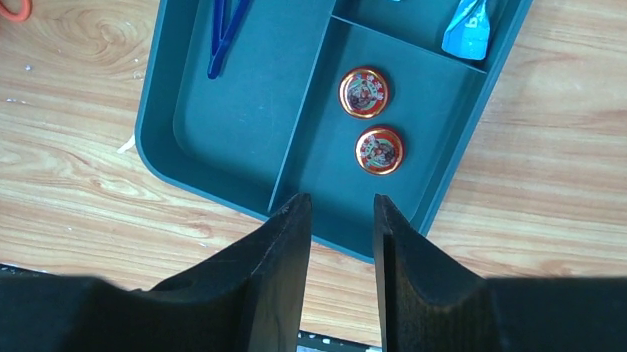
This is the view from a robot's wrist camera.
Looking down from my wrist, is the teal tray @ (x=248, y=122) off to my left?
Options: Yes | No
Yes
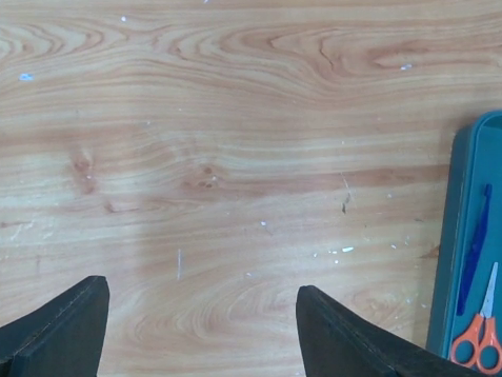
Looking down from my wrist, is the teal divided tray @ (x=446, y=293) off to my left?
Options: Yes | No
No
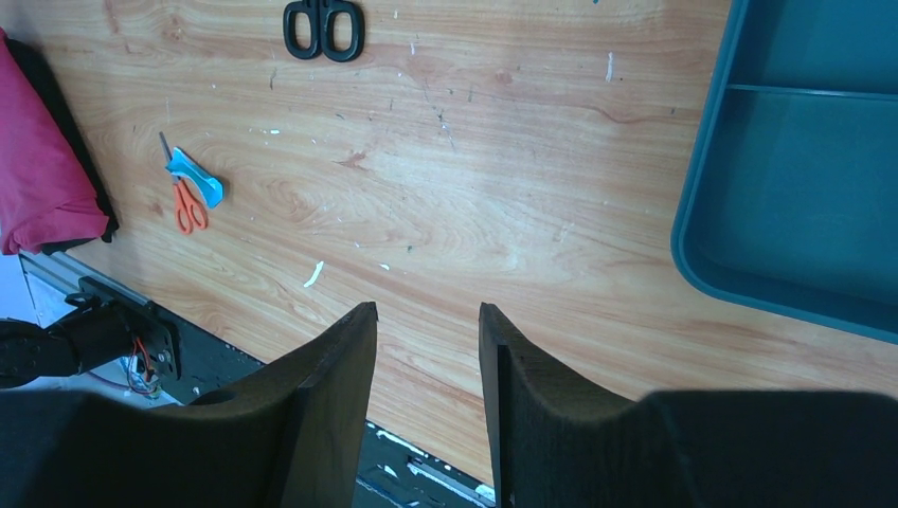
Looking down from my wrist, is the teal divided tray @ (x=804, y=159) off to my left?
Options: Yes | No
No
